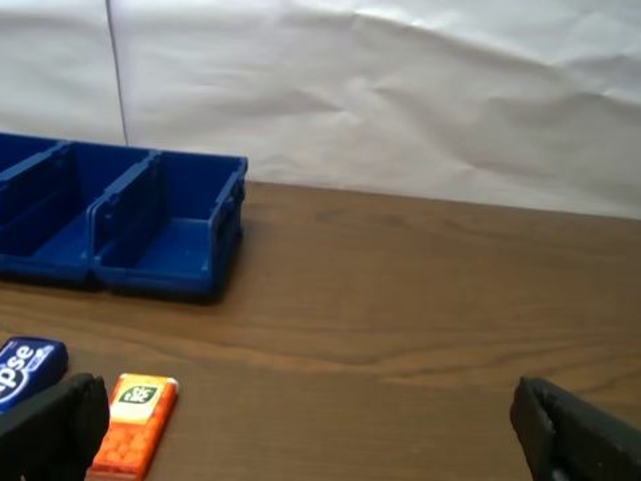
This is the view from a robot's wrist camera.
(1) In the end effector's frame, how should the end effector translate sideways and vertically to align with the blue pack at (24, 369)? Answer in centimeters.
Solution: left 18.4cm and down 12.3cm
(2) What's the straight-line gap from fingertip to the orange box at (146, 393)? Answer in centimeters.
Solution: 21.3cm
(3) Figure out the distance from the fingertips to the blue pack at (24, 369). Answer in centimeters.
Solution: 25.4cm
